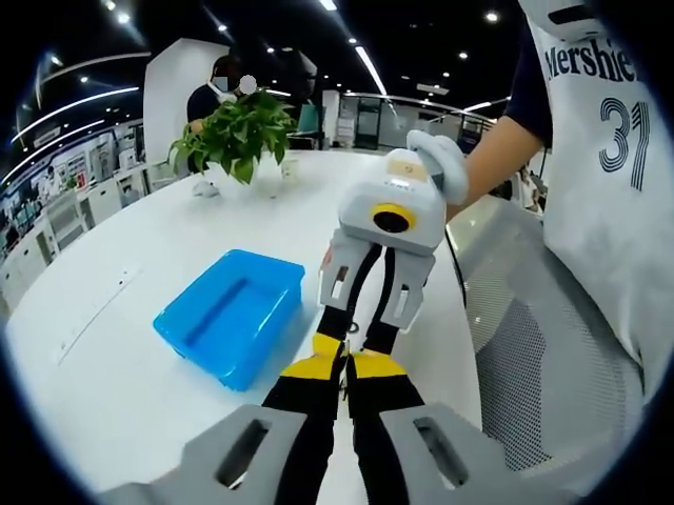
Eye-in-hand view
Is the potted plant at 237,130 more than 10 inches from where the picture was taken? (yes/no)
Yes

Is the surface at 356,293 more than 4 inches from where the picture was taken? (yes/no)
Yes

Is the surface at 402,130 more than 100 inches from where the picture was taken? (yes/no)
Yes

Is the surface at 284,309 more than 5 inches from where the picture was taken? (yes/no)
Yes

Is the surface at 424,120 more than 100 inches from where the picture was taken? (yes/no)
Yes

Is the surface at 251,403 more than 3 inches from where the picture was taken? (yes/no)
Yes

